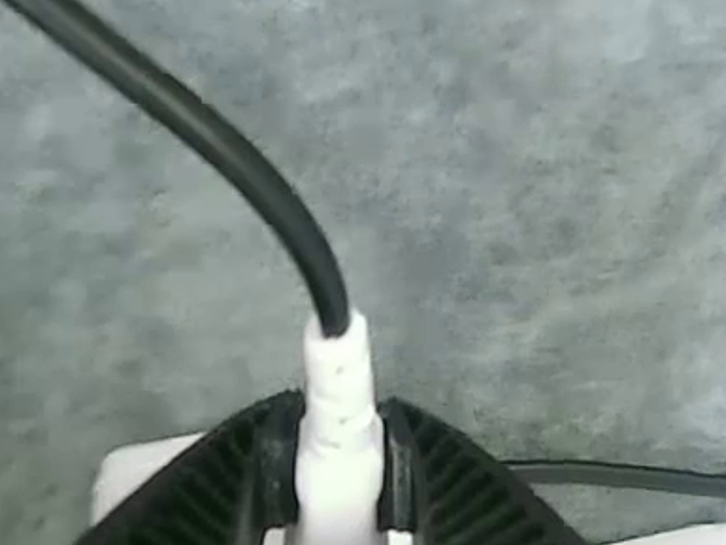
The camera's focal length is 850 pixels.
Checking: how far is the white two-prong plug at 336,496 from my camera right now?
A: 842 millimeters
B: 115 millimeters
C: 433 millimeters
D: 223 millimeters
B: 115 millimeters
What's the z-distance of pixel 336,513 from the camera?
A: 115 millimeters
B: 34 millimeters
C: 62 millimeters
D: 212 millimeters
A: 115 millimeters
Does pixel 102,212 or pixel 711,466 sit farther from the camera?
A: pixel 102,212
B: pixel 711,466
B: pixel 711,466
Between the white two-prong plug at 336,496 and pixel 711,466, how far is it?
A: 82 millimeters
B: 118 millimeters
A: 82 millimeters
